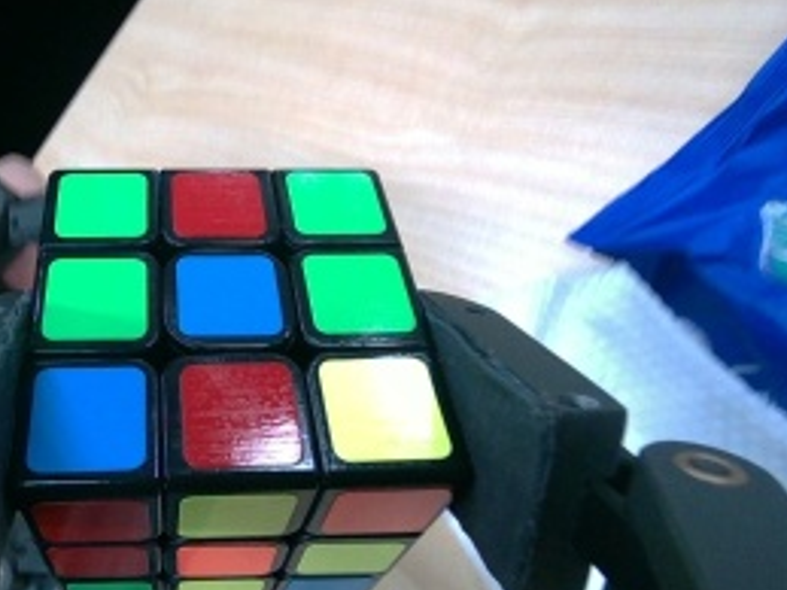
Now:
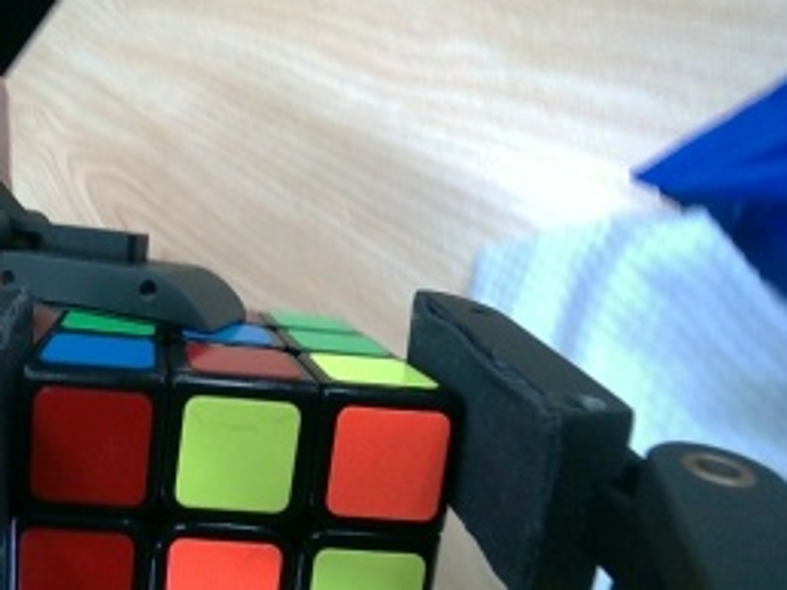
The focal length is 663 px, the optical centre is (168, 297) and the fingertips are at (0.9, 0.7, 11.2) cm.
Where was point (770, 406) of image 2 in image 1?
[698, 421]
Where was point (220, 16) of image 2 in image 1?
[210, 120]
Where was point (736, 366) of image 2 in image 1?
[667, 390]
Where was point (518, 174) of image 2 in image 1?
[479, 242]
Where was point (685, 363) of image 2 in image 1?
[628, 391]
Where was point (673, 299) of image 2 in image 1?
[611, 339]
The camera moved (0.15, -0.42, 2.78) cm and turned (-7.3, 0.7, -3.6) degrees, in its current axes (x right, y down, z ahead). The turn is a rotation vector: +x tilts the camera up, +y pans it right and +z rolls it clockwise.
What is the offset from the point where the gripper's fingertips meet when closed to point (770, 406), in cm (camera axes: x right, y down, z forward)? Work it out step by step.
In image 1: (698, 421)
Lens distortion: small
Without the rotation = (698, 421) rotated by (7.3, -0.7, 3.6) degrees = (669, 366)
Parallax in x = 669 - 770 = -101 px
Pixels from centre = 669 - 168 = 501 px
Depth = (focal length · move right - pixels from centre · move ahead) / parallax = (663 · 0.15 - 501 · 2.78) / (-101) = (99.45 - 1392.78) / (-101) = -1293.33 / (-101) = 12.8 cm
Right of the camera ≈ 11.8 cm
Down from the camera ≈ 2.1 cm
From the fingertips = (right, down, depth) - fingertips = (11.8, 2.1, 12.8) - (0.9, 0.7, 11.2) = (10.9, 1.4, 1.6) cm
If I closed now, would that point be between the fingertips? no
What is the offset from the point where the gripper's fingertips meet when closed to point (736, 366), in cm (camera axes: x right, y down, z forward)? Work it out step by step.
In image 1: (667, 390)
Lens distortion: small
Without the rotation = (667, 390) rotated by (7.3, -0.7, 3.6) degrees = (644, 335)
Parallax in x = 644 - 736 = -92 px
Pixels from centre = 644 - 168 = 476 px
Depth = (focal length · move right - pixels from centre · move ahead) / parallax = (663 · 0.15 - 476 · 2.78) / (-92) = (99.45 - 1323.28) / (-92) = -1223.83 / (-92) = 13.3 cm
Right of the camera = (x - centre x) · depth / focal length = (736 - 168) · 13.3 / 663 = 11.4 cm
Down from the camera = (y - centre y) · depth / focal length = (366 - 297) · 13.3 / 663 = 1.4 cm
From the fingertips = (right, down, depth) - fingertips = (11.4, 1.4, 13.3) - (0.9, 0.7, 11.2) = (10.5, 0.7, 2.1) cm
If I closed now, would that point be between the fingertips? no
